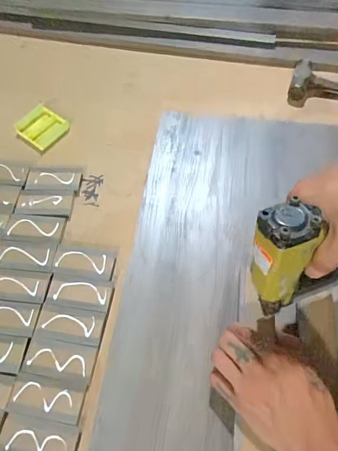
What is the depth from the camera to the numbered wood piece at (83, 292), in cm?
44.4
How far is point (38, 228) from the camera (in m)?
0.490
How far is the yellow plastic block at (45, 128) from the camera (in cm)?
59.2
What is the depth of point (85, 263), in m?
0.463
